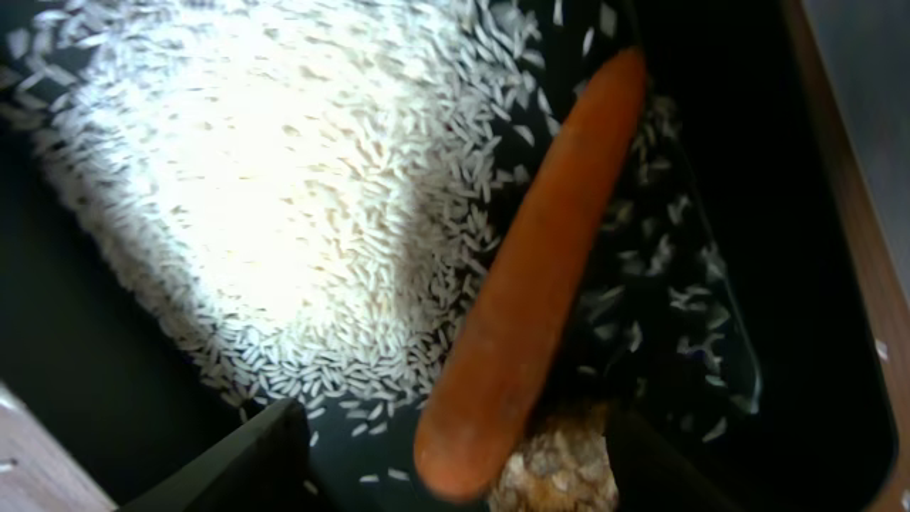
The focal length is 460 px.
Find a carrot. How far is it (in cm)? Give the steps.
Pixel: (488, 388)
Opposite edges: (498, 255), (575, 289)
Apparent size = sqrt((575 - 498)^2 + (289 - 255)^2) = 84 px
Real size ≈ 2.4 cm
Distance = focal length * real size / apparent size = 460 * 2.4 / 84 = 13.1 cm
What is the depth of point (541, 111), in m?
0.133
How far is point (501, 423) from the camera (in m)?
0.129
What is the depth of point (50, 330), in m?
0.116
